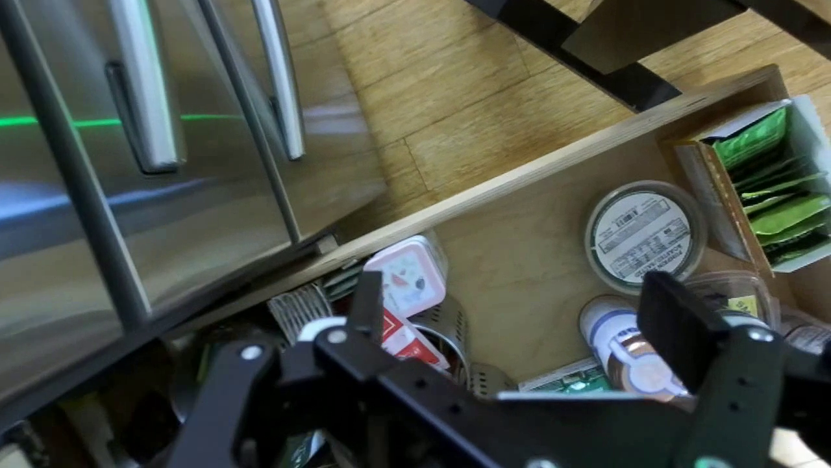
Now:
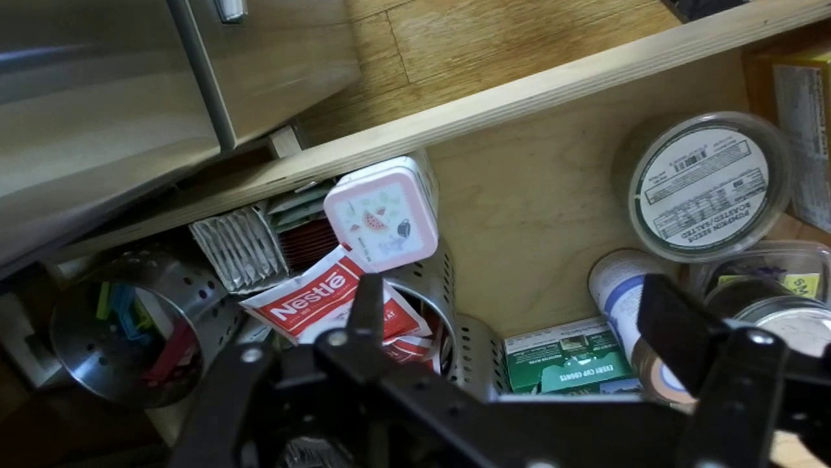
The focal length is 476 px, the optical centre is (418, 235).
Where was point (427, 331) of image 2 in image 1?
[446, 365]
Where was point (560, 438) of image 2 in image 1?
on the gripper
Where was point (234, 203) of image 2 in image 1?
[299, 281]
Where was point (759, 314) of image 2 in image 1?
hidden
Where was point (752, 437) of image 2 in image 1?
on the gripper
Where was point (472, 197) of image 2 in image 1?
[475, 265]
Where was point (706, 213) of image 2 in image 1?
[649, 256]
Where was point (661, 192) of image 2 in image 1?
[611, 243]
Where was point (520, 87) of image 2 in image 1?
[496, 180]
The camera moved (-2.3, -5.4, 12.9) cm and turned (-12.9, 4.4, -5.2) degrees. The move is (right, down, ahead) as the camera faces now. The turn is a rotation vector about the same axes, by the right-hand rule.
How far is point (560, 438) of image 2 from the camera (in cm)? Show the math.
Match in image 1: it moves with the camera, so can't triangulate
Estimated depth ≈ 8.1 cm
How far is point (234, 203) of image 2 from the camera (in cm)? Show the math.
Match in image 1: (299, 281)
Lens distortion: small
Without the rotation = (299, 281) rotated by (12.9, -4.4, 5.2) degrees = (259, 160)
Disparity in y = 160 - 203 = -43 px
Pixels from centre = 160 - 235 = -75 px
Depth = (focal length · move down - pixels from centre · move ahead) / disparity = (476 · (-5.4) - (-75) · 12.9) / (-43) = (-2570.4 - (-967.5)) / (-43) = -1602.9 / (-43) = 37.3 cm
